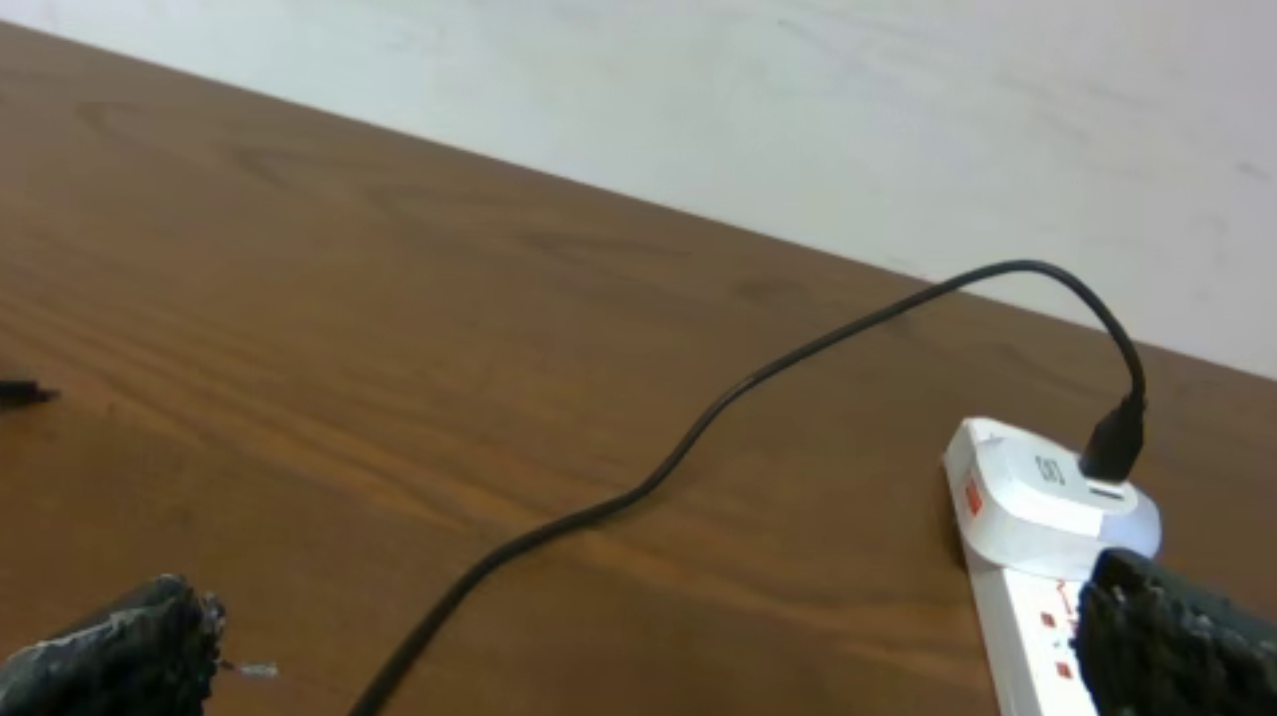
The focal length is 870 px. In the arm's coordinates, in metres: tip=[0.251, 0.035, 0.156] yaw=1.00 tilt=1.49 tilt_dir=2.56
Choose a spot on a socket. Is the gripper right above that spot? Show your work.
Socket: at (1052, 623)
Going straight down, the gripper lands: below the picture
Offset right in the picture ≈ 0.184 m
Offset up in the picture ≈ 0.154 m
Picture right, in the arm's axes = (cos(yaw), sin(yaw)) = (cos(1.00), sin(1.00)) = (0.540, 0.841)
Picture up, in the arm's axes = (-sin(yaw), cos(yaw)) = (-0.841, 0.540)
Move = offset right × picture right + offset up × picture up = 0.184 × (0.540, 0.841) + 0.154 × (-0.841, 0.540) = (-0.030, 0.238) m
Target = tip + move = (0.251, 0.035) + (-0.030, 0.238) = (0.221, 0.273) m
Distance to move = √((-0.030)² + 0.238²) = 0.240 m
Lined up (within 0.02 m)? 0.240 ≥ 0.02, so no
